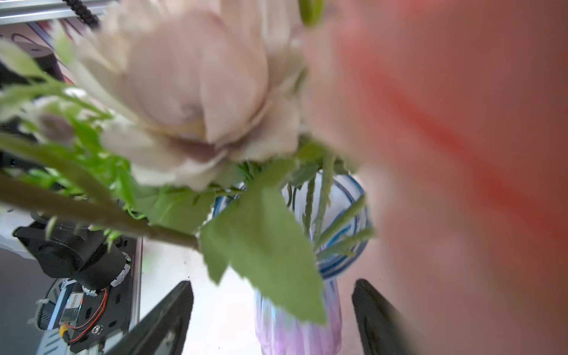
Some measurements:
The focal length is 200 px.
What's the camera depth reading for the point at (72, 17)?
37.7 cm
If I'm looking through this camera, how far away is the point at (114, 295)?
31.5 cm
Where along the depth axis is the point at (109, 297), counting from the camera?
31.3 cm
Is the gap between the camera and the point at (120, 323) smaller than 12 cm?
no
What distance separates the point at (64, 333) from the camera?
27.7 cm
